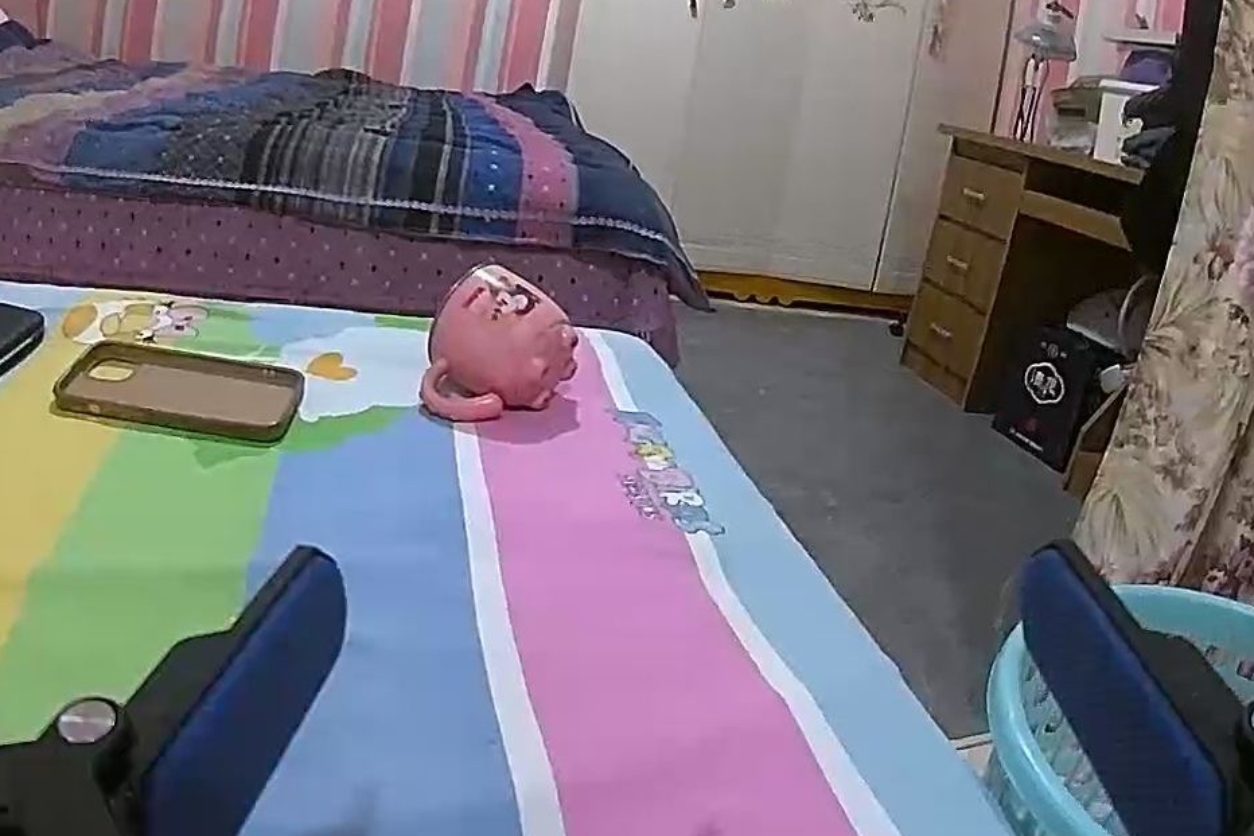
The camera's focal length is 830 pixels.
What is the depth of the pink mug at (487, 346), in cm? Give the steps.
True size ≈ 9.1 cm
Opposite edges: (429, 336), (576, 362)
Size in pixels = √((576 − 429)² + (362 − 336)²) = 149 px
Depth = focal length × true size ÷ size in pixels = 830 × 9.1 ÷ 149 = 50.7 cm
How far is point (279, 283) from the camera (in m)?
1.139
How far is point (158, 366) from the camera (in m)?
0.435
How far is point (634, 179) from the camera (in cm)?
137.7
